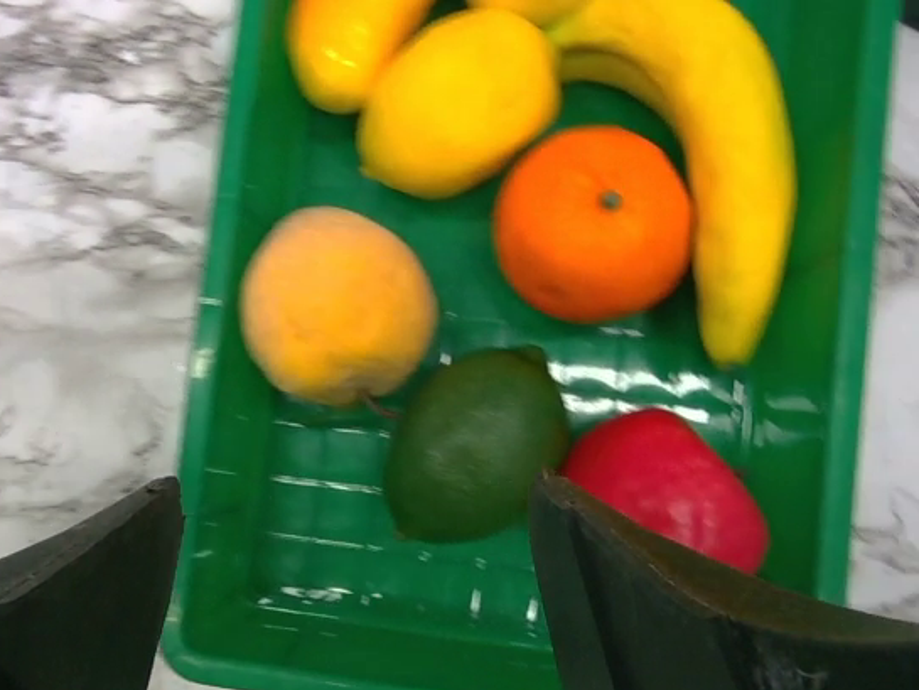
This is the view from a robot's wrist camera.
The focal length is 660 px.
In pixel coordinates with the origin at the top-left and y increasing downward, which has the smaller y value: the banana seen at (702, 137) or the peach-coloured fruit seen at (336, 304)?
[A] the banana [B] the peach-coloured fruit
A
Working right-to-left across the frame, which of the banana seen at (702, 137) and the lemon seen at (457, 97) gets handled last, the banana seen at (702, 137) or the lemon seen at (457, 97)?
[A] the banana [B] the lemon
B
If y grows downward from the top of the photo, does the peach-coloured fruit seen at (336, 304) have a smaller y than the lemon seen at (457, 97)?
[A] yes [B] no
B
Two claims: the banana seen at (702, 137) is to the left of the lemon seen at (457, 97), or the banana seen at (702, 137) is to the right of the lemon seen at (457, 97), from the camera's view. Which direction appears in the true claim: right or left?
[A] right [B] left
A
